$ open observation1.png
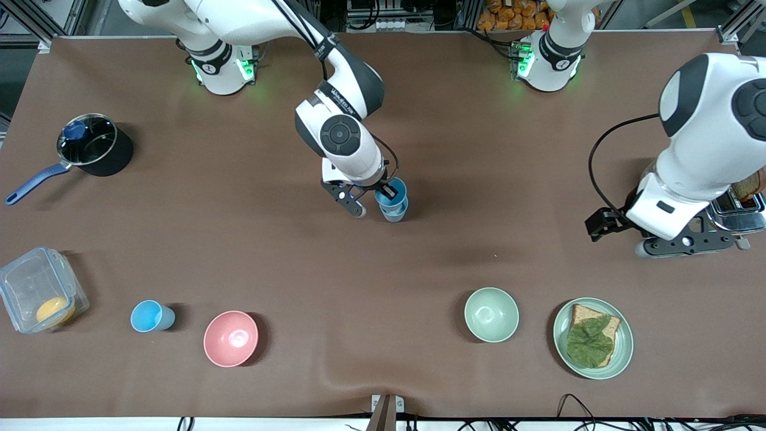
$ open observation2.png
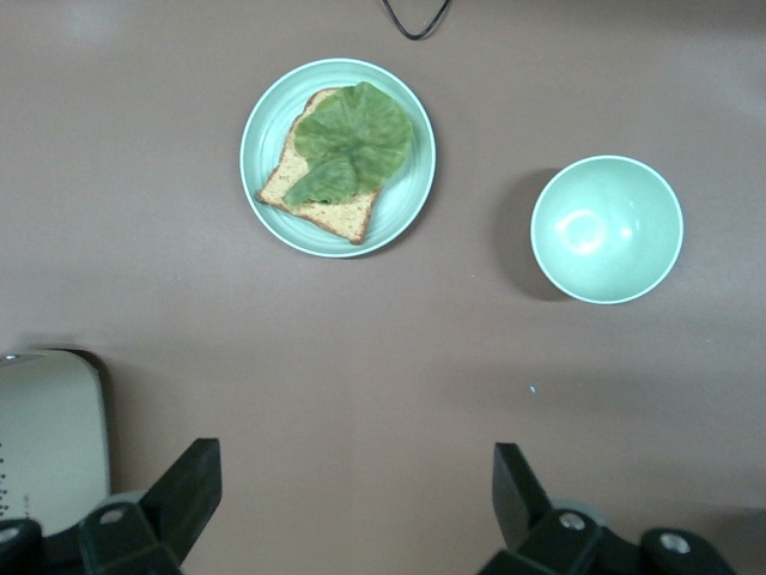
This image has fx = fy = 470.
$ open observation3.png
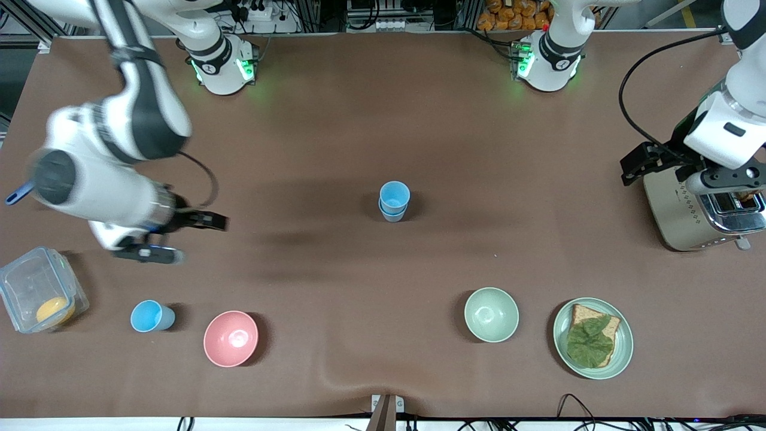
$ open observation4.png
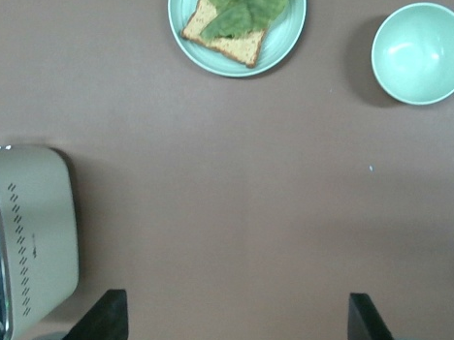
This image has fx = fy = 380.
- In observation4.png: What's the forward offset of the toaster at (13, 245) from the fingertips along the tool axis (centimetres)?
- About 28.1 centimeters
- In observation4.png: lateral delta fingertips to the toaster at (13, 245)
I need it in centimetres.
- 29.0 centimeters to the left
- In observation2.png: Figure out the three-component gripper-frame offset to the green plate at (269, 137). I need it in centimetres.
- 11.3 centimeters to the left; 19.6 centimeters up; 33.8 centimeters forward
